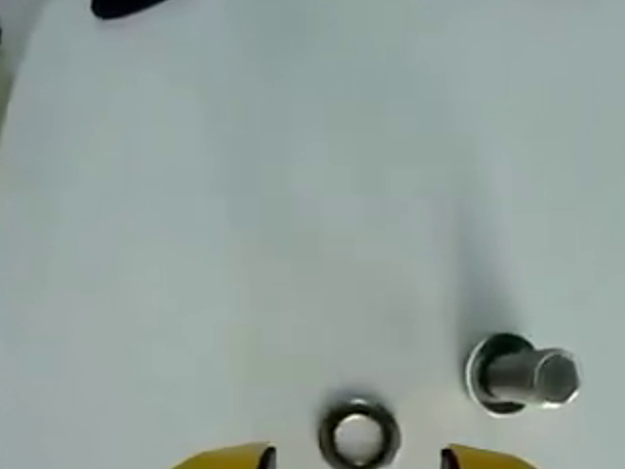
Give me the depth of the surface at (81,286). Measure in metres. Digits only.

0.211

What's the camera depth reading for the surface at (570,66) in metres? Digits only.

0.219

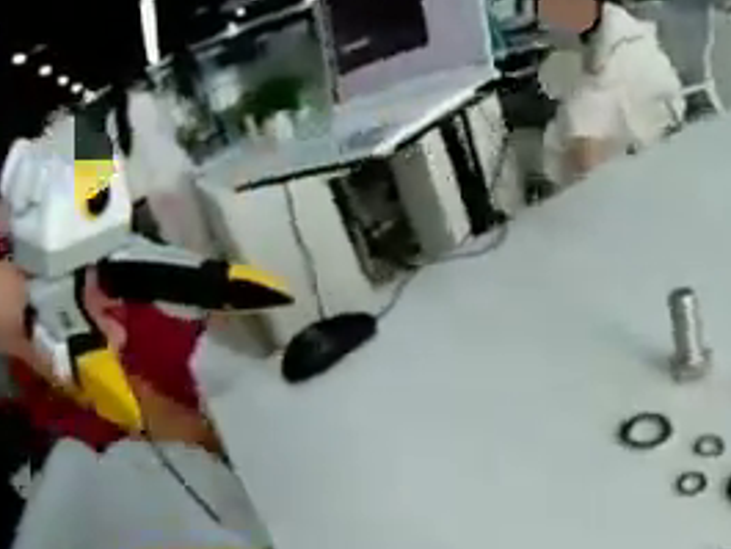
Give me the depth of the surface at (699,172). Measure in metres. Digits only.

0.675

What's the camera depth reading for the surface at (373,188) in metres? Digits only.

3.344

